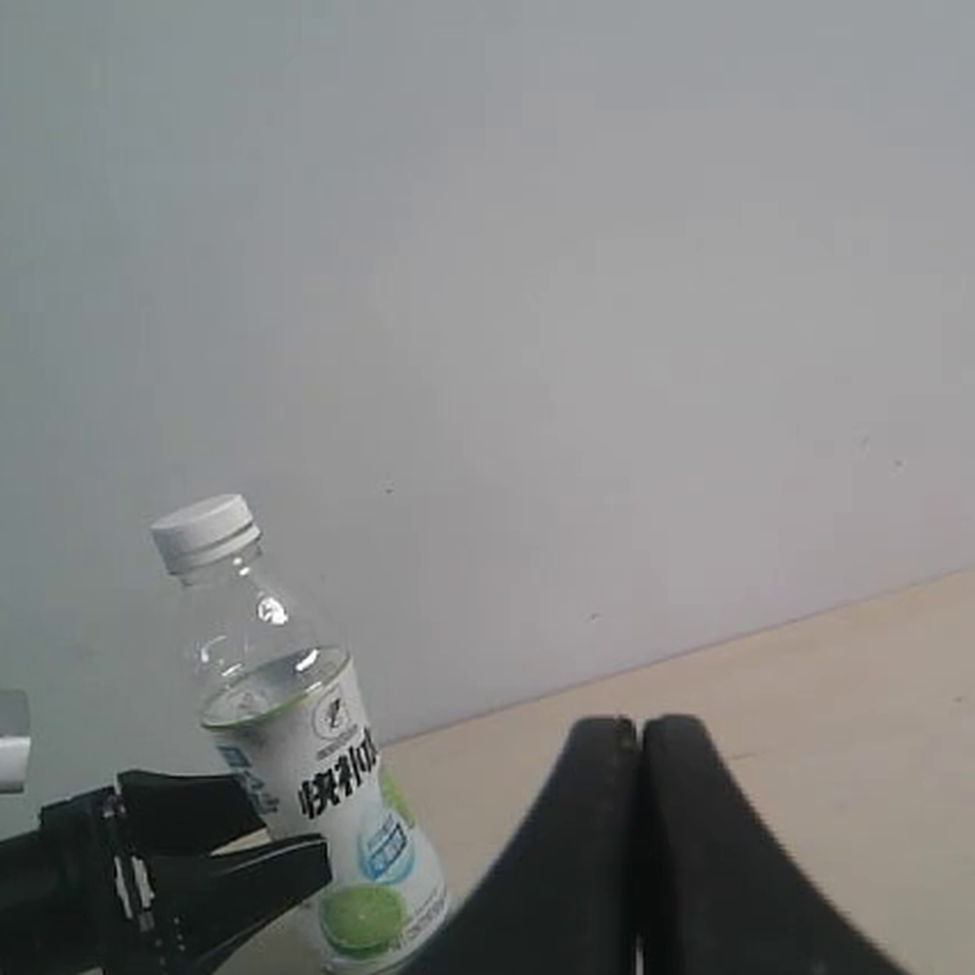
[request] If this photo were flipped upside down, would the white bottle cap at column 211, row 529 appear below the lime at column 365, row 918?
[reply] Yes
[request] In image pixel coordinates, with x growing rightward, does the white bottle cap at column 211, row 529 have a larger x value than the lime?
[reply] No
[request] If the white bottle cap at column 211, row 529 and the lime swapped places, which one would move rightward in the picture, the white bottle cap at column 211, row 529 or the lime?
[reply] The white bottle cap
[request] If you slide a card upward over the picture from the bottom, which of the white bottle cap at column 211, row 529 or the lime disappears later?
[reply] The white bottle cap
